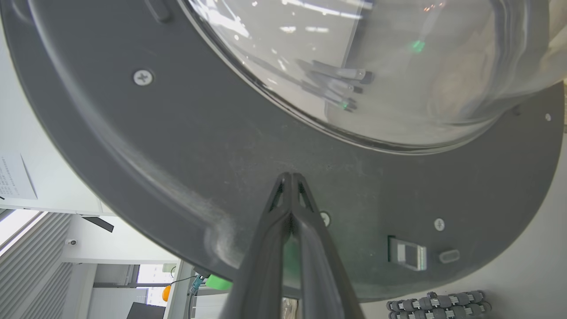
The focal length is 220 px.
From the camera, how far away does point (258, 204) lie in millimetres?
100

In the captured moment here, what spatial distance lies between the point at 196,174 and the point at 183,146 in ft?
0.05

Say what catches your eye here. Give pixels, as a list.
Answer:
- glass bowl [355, 66]

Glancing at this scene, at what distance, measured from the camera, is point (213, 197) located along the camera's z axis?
3.82 inches

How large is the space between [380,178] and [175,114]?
112mm

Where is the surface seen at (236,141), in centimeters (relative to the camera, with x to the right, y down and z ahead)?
(-2.1, -0.7, 10.7)

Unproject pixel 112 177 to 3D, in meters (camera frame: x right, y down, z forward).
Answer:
(-0.070, 0.009, 0.090)

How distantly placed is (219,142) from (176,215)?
0.121ft

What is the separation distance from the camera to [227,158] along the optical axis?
0.338 feet

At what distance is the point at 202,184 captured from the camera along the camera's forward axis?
0.320 feet

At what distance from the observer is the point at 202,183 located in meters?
0.10

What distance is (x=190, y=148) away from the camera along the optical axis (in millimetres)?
100

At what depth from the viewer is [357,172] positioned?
0.397 ft

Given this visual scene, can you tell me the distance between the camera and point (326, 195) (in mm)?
112
